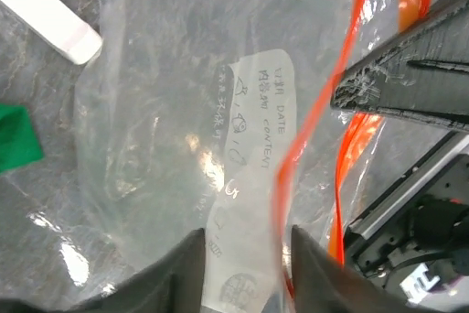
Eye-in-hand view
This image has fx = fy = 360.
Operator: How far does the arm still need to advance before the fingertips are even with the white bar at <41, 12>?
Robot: approx. 0.191 metres
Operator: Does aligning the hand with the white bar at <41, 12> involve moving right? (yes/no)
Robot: no
